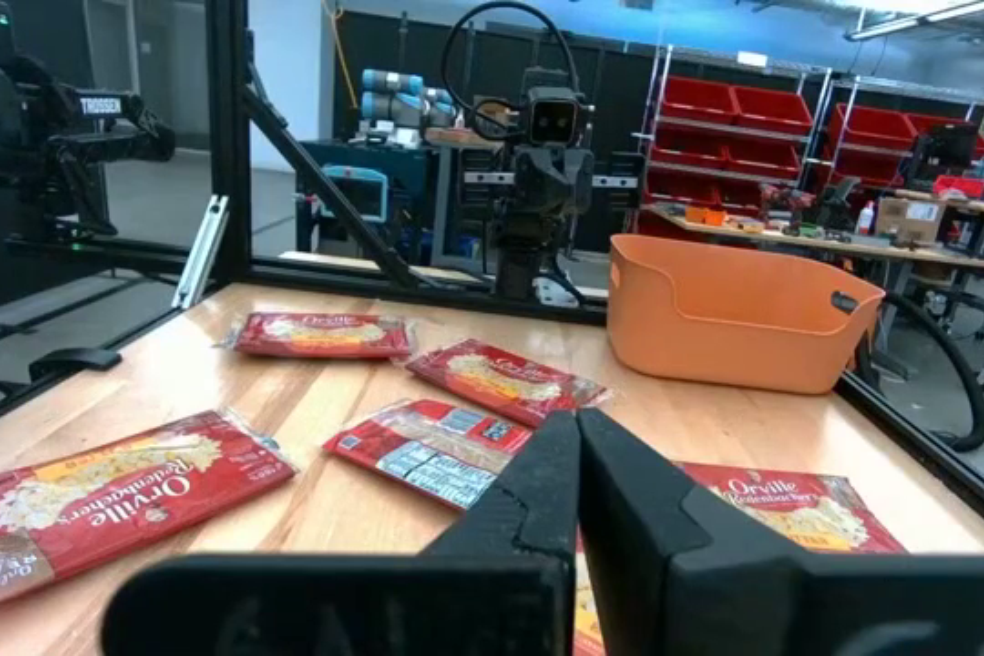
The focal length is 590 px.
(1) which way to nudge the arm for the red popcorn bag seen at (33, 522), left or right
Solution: left
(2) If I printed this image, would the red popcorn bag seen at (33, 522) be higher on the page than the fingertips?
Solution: no
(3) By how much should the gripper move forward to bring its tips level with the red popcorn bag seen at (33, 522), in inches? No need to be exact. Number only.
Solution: 6
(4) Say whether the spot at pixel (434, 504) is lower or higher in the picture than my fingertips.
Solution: lower
